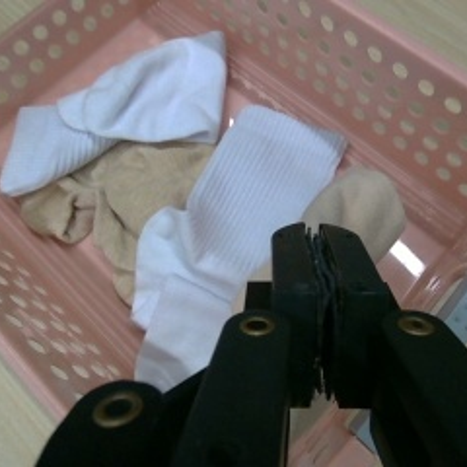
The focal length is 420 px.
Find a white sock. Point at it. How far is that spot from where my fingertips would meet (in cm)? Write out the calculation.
Where the fingertips would meet: pixel (309, 257), depth ≈ 11.2 cm
White sock: pixel (275, 160), depth ≈ 25.0 cm
Forward = object depth − fingertip depth = 25.0 − 11.2 = 13.8 cm
Right of the fingertips ≈ -0.9 cm
Down from the fingertips ≈ -4.9 cm
Distance = √(forward² + right² + down²) = √(13.8² + (-0.9)² + (-4.9)²) = 14.7 cm
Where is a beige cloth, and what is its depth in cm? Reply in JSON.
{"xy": [102, 201], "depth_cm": 23.7}
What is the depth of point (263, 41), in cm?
26.3
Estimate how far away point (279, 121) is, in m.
0.258
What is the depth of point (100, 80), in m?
0.259
